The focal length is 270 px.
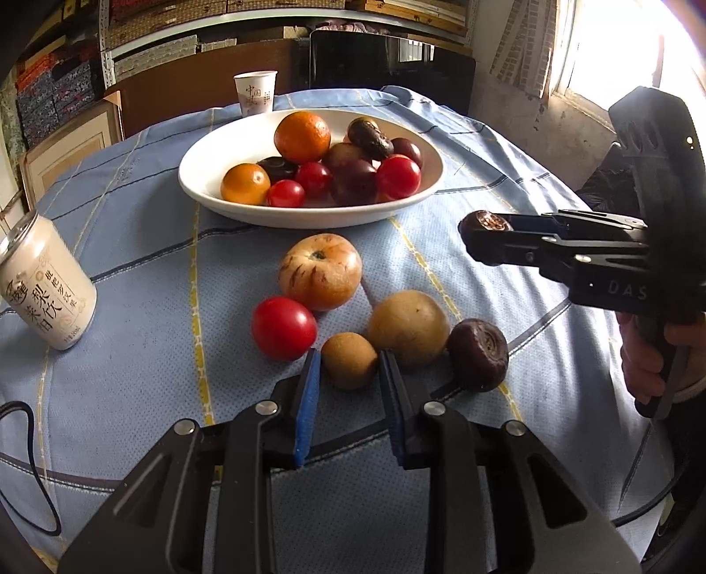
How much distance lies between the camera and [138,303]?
14.7cm

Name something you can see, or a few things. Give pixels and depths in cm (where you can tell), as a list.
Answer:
- tan ribbed fruit (320, 272): 13.5 cm
- black cable (31, 441)
- white bowl (309, 221): 16.2 cm
- dark wrinkled fruit (478, 353): 12.1 cm
- paper cup (255, 93): 32.9 cm
- small brown fruit (349, 360): 11.9 cm

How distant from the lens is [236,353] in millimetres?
137

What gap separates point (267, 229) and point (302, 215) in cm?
5.2

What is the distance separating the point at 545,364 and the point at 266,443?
0.18m

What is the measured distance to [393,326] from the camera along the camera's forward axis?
127 mm

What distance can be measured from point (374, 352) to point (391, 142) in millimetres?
179

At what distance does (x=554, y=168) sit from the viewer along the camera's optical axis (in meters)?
1.02

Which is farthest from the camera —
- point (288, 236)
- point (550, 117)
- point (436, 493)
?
point (550, 117)

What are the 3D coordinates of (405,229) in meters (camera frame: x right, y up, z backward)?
(0.045, 0.049, -0.211)

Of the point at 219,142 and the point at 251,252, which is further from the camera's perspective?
the point at 219,142

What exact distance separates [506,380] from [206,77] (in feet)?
4.39

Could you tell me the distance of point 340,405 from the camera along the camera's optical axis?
126 millimetres

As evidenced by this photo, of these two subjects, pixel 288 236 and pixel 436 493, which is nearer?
pixel 436 493

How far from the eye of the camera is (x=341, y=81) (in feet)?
3.13

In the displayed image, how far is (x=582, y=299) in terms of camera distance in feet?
0.27

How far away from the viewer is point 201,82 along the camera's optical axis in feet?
2.51

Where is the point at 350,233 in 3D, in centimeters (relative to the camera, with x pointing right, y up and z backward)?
(0.1, 4.3, -19.9)
